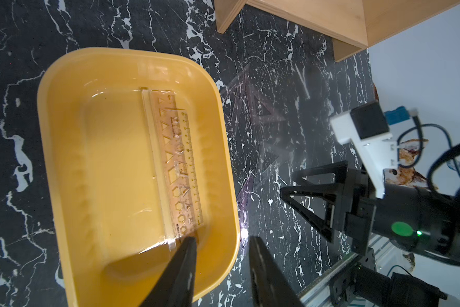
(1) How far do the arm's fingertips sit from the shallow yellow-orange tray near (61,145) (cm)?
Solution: around 17.0 cm
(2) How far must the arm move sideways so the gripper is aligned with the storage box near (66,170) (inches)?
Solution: 5.7 in left
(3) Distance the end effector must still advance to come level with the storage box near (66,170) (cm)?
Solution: around 7.2 cm
